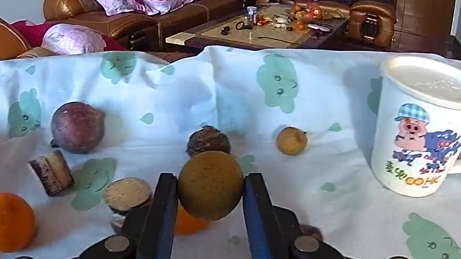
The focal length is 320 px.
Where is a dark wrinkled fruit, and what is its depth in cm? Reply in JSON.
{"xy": [208, 141], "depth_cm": 27.3}
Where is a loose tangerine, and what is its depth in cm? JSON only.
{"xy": [5, 220], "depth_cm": 17.3}
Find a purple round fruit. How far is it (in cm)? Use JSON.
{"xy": [75, 127], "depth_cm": 27.2}
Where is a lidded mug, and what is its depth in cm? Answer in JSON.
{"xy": [424, 130], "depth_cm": 19.1}
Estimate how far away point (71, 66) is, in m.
0.336
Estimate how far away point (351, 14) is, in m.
2.891
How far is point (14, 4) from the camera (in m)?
2.172
